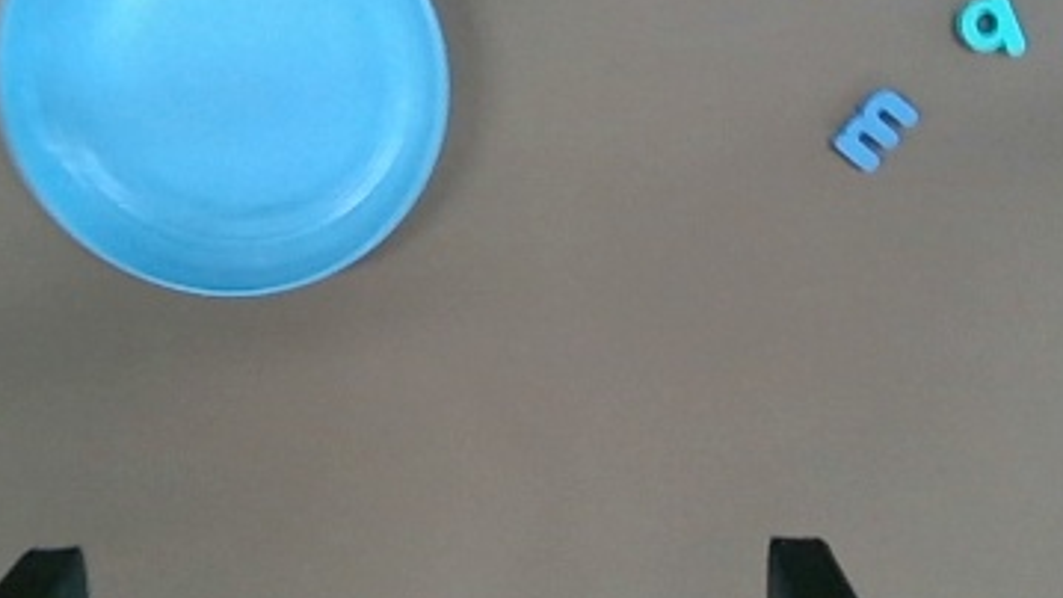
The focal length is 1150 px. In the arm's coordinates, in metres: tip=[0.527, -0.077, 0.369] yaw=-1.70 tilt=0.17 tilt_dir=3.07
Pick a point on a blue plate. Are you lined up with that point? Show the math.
Blue plate: pixel (223, 81)
Going straight down, the gripper lands at: (475, 58)
Error right in the image ≈ -0.115 m
Error up in the image ≈ -0.008 m
Image right, in the arm's axes = (cos(yaw), sin(yaw)) = (cos(-1.70), sin(-1.70)) = (-0.129, -0.992)
Image up, in the arm's axes = (-sin(yaw), cos(yaw)) = (0.992, -0.129)
Move = error right × image right + error up × image up = -0.115 × (-0.129, -0.992) + (-0.008) × (0.992, -0.129) = (0.007, 0.115) m
Goal = tip + move = (0.527, -0.077) + (0.007, 0.115) = (0.534, 0.038) m
Length of the move = √(0.007² + 0.115²) = 0.115 m
Lined up (within 0.02 m)? 0.115 ≥ 0.02, so no
